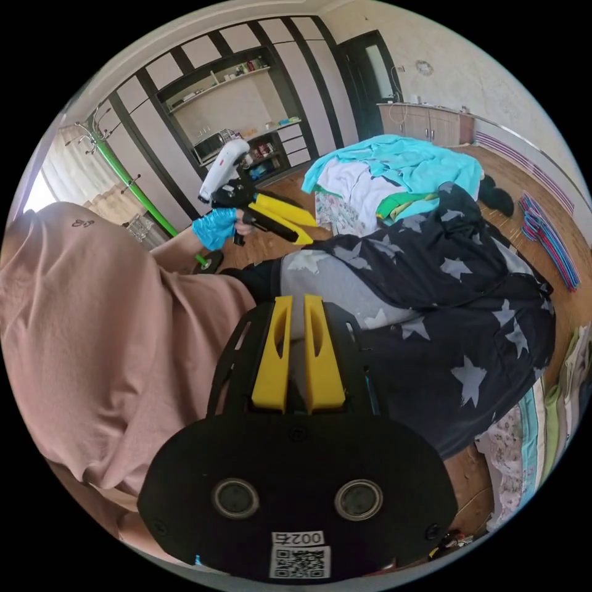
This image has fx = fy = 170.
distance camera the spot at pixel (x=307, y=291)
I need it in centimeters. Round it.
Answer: 31 centimeters
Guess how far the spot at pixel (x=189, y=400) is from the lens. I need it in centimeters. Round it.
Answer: 14 centimeters
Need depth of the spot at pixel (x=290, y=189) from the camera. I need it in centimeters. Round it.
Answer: 234 centimeters
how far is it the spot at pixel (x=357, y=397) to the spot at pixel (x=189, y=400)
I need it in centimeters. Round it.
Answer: 17 centimeters
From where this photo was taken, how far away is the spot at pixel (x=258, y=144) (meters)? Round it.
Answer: 2.40 meters
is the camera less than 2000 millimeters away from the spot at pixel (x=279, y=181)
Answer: no
